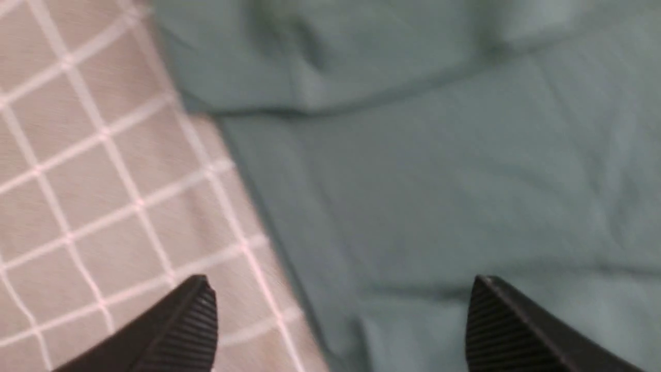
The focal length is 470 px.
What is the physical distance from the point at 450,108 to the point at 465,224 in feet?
0.170

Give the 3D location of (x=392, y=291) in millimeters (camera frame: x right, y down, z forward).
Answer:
(28, 47, 220)

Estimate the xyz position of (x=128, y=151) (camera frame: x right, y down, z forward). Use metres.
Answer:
(-0.103, -0.021, 0.237)

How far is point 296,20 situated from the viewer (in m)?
0.207

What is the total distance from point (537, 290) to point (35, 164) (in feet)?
0.850

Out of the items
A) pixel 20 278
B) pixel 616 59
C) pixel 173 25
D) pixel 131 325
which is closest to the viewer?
pixel 131 325

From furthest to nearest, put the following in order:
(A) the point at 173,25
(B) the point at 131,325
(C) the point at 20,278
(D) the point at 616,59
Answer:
(C) the point at 20,278 > (A) the point at 173,25 > (D) the point at 616,59 > (B) the point at 131,325

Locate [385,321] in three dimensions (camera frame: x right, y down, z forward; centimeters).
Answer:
(2.5, 6.2, 22.3)

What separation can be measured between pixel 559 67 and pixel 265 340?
0.598 feet

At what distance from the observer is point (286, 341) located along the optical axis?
0.233m

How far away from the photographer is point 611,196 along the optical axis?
0.195 metres

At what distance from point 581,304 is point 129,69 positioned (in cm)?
23.6

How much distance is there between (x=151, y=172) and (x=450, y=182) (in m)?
0.147

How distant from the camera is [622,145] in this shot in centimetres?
19.1

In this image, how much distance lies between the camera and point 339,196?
219mm

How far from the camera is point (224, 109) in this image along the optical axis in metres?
0.220

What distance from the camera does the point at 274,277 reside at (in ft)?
0.753

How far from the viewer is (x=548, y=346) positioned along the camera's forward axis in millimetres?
81

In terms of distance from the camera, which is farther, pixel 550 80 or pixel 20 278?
pixel 20 278

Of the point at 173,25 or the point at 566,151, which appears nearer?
the point at 566,151

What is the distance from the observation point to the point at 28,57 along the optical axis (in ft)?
0.791

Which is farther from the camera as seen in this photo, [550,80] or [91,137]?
[91,137]

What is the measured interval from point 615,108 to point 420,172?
0.266 feet
